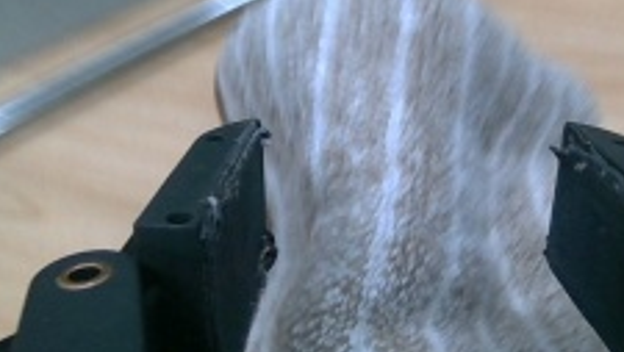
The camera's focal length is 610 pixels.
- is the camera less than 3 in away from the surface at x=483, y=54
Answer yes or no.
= No.
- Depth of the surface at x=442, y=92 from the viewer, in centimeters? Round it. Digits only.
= 11
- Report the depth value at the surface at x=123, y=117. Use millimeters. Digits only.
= 204
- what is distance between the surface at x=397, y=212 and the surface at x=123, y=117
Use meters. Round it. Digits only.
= 0.13
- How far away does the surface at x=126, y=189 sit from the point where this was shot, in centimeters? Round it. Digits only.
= 19
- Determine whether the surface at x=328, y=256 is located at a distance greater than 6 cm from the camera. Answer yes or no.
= Yes.
